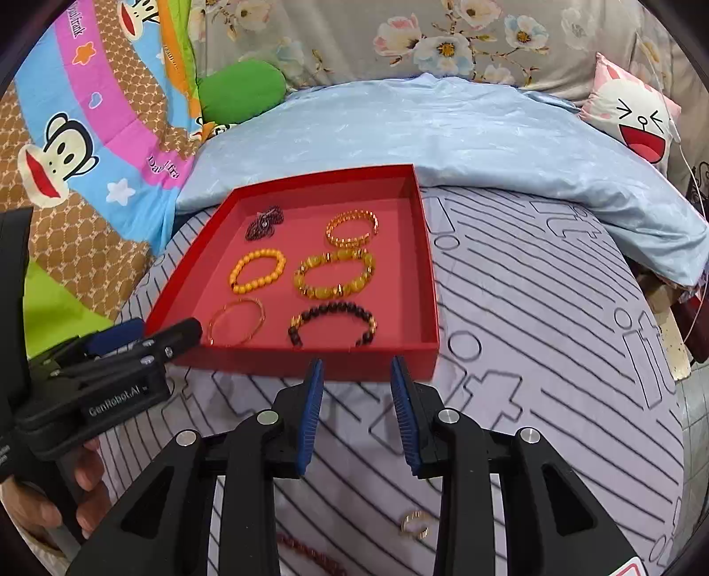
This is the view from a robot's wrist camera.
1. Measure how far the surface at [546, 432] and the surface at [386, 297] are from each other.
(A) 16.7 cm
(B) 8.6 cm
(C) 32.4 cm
A
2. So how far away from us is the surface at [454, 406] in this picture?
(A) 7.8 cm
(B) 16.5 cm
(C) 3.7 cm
B
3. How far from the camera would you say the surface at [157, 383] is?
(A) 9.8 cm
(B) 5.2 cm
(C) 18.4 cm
A
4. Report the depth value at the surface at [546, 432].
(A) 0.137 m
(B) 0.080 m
A
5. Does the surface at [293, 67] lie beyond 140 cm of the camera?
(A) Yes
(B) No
B
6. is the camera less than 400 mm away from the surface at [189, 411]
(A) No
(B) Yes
B
